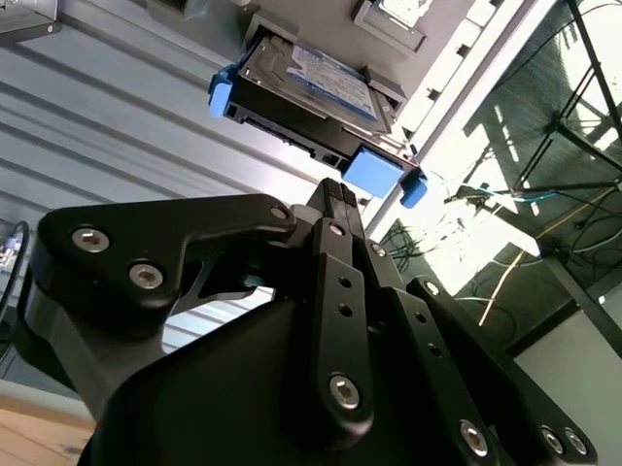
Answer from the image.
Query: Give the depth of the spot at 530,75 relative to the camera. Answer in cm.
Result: 109.9
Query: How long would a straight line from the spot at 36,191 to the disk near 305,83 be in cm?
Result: 33.7
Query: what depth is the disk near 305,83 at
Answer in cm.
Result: 21.1
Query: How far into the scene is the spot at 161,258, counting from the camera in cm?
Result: 7.8
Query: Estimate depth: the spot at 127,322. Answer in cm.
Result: 6.9
